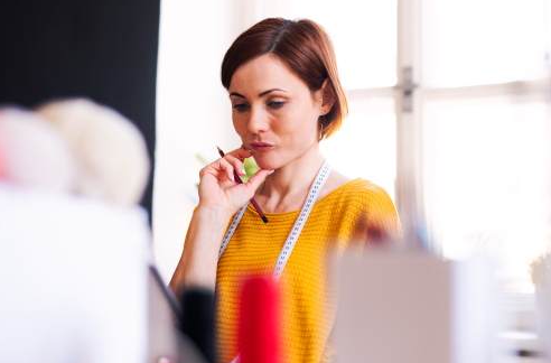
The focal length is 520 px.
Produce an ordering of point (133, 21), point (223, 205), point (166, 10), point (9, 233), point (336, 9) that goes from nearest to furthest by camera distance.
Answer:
point (9, 233) < point (223, 205) < point (133, 21) < point (166, 10) < point (336, 9)

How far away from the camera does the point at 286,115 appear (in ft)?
3.92

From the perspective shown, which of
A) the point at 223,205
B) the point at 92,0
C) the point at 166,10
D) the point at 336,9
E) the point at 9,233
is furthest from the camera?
the point at 336,9

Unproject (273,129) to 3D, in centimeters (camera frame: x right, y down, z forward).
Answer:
(0, -12, 120)

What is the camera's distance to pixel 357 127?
111 inches

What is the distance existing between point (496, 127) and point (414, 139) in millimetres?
401

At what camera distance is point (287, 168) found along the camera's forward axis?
1304 millimetres

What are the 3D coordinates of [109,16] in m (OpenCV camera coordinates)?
(-0.47, -0.47, 1.52)

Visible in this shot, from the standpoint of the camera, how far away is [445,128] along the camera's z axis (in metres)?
2.65

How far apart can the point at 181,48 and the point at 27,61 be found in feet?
4.65

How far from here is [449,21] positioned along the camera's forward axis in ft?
8.82

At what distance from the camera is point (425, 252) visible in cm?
43

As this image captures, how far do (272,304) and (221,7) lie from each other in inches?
110

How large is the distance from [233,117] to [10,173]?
30.8 inches

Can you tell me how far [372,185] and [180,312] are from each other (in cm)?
78

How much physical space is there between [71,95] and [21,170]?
84 cm

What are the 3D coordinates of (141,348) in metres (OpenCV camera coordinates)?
(-0.13, 0.16, 0.50)

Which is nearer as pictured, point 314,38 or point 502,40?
point 314,38

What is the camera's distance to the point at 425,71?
272 cm

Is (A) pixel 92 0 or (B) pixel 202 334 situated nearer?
(B) pixel 202 334

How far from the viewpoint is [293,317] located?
1084mm

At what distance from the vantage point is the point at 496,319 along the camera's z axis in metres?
0.42

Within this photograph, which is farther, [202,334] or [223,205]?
[223,205]
